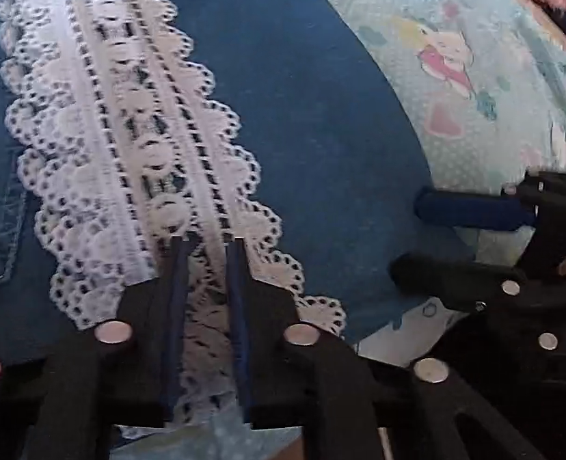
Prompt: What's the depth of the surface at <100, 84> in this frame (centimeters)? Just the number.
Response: 11.7

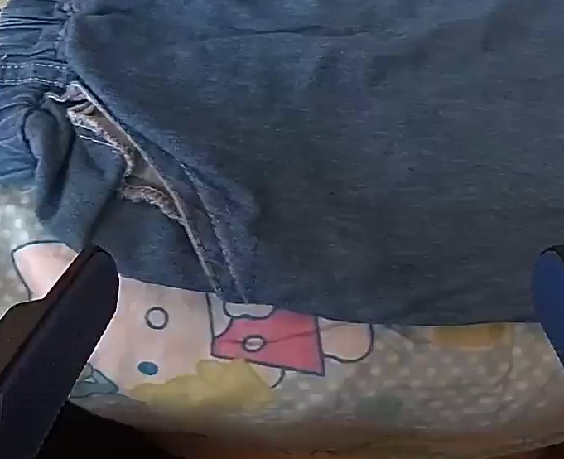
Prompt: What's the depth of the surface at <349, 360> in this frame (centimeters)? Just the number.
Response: 16.5

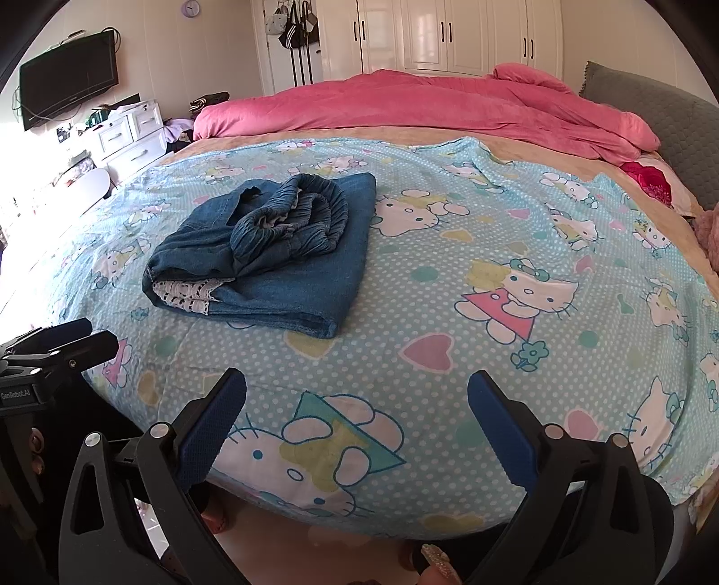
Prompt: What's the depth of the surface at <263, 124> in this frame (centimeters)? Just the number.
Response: 70.5

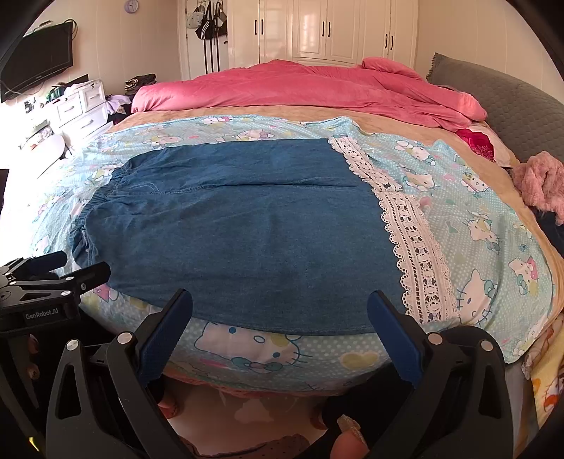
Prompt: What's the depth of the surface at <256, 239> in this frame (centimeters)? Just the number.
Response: 23.3

